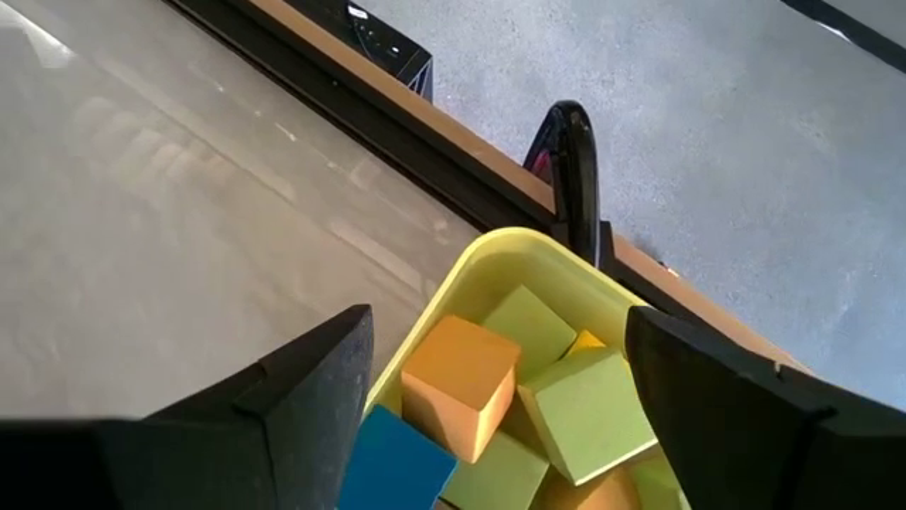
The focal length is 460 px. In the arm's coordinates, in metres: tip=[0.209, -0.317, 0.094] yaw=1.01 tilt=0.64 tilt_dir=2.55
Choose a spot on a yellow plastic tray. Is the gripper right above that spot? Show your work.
Yellow plastic tray: pixel (514, 257)
Spot straight below the gripper: (481, 348)
Error right in the picture: about 0.012 m
Error up in the picture: about 0.030 m
Picture right, in the arm's axes = (cos(yaw), sin(yaw)) = (cos(1.01), sin(1.01)) = (0.532, 0.847)
Picture up, in the arm's axes = (-sin(yaw), cos(yaw)) = (-0.847, 0.532)
Move = error right * picture right + error up * picture up = 0.012 * (0.532, 0.847) + 0.030 * (-0.847, 0.532) = (-0.019, 0.026) m
Goal = tip + move = (0.209, -0.317) + (-0.019, 0.026) = (0.190, -0.291) m
Length of the move = sqrt((-0.019)^2 + 0.026^2) = 0.032 m
Lined up (within 0.02 m)? 0.032 >= 0.02, so no
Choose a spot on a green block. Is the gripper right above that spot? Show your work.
Green block: pixel (496, 483)
Spot straight below the gripper: (481, 348)
Error right in the picture: about 0.006 m
Error up in the picture: about -0.043 m
Picture right, in the arm's axes = (cos(yaw), sin(yaw)) = (cos(1.01), sin(1.01)) = (0.532, 0.847)
Picture up, in the arm's axes = (-sin(yaw), cos(yaw)) = (-0.847, 0.532)
Move = error right * picture right + error up * picture up = 0.006 * (0.532, 0.847) + (-0.043) * (-0.847, 0.532) = (0.040, -0.018) m
Goal = tip + move = (0.209, -0.317) + (0.040, -0.018) = (0.249, -0.335) m
Length of the move = sqrt(0.040^2 + (-0.018)^2) = 0.044 m
Lined up (within 0.02 m)? 0.044 >= 0.02, so no
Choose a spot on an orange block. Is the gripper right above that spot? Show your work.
Orange block: pixel (460, 363)
Spot straight below the gripper: (481, 348)
Error right in the picture: about -0.006 m
Error up in the picture: about -0.005 m
Picture right, in the arm's axes = (cos(yaw), sin(yaw)) = (cos(1.01), sin(1.01)) = (0.532, 0.847)
Picture up, in the arm's axes = (-sin(yaw), cos(yaw)) = (-0.847, 0.532)
Move = error right * picture right + error up * picture up = -0.006 * (0.532, 0.847) + (-0.005) * (-0.847, 0.532) = (0.001, -0.008) m
Goal = tip + move = (0.209, -0.317) + (0.001, -0.008) = (0.210, -0.325) m
Length of the move = sqrt(0.001^2 + (-0.008)^2) = 0.008 m
Lined up (within 0.02 m)? 0.008 < 0.02, so yes
